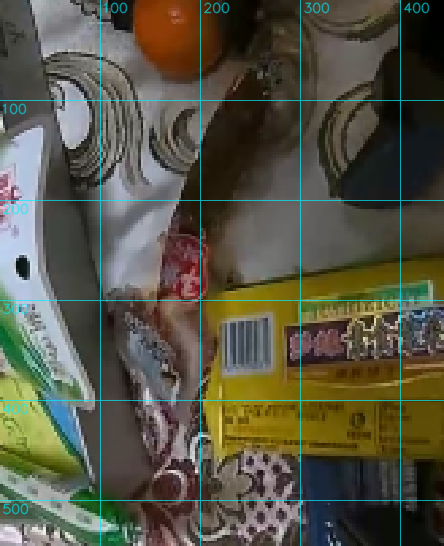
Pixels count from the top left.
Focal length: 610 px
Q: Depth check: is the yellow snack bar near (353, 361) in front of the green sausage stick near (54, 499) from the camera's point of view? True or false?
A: true
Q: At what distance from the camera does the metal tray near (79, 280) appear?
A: 0.218 meters
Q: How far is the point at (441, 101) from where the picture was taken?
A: 0.081 meters
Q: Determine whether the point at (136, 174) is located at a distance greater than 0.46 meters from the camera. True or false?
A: false
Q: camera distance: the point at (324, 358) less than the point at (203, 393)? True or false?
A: true
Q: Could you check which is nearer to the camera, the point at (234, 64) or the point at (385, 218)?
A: the point at (385, 218)
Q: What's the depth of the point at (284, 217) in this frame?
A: 0.181 meters
